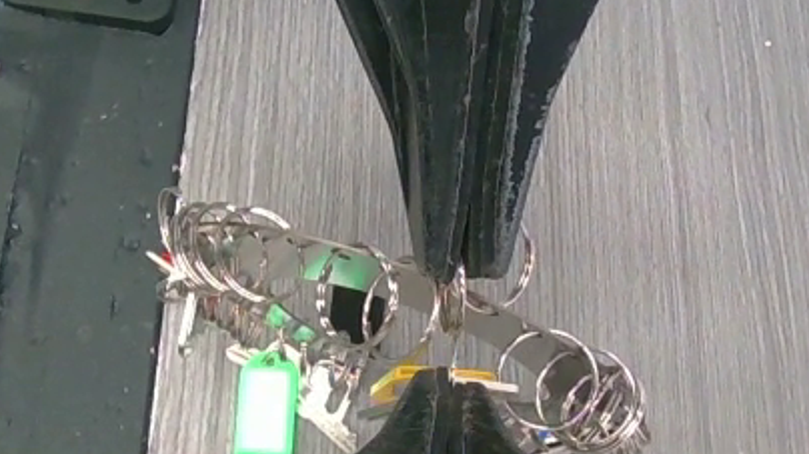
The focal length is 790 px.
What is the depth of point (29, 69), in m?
0.32
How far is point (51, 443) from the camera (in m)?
0.29
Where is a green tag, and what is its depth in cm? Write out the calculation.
Location: (269, 379)
Edge pixels: (237, 413), (295, 418)
Span in pixels = √((295 − 237)² + (418 − 413)²) = 58 px
True span ≈ 2.2 cm
Distance from the camera = focal length × true span ÷ span in pixels = 790 × 2.2 ÷ 58 = 30.0 cm
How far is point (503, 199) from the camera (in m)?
0.13
